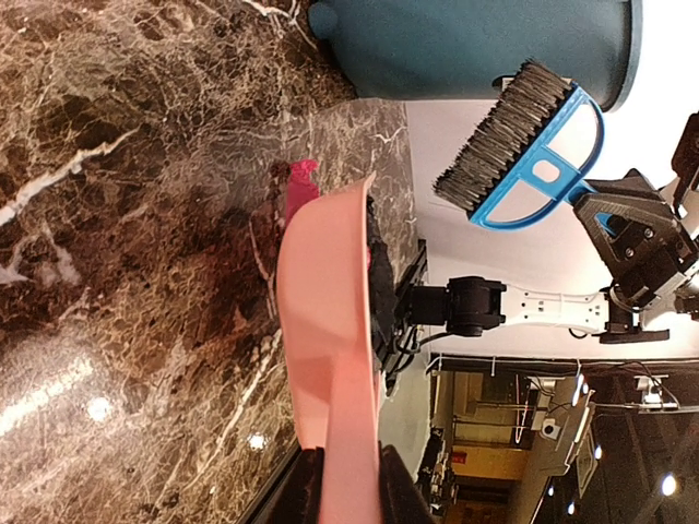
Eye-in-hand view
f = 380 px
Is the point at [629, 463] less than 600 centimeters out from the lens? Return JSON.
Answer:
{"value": true}
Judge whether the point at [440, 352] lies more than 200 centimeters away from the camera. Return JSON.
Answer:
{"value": false}
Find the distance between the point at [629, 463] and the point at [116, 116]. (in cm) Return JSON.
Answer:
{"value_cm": 484.9}
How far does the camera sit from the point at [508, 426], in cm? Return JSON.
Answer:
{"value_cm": 423.1}
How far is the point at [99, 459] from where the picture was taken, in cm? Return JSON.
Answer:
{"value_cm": 12.3}
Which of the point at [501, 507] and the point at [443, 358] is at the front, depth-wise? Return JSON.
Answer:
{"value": "point at [443, 358]"}
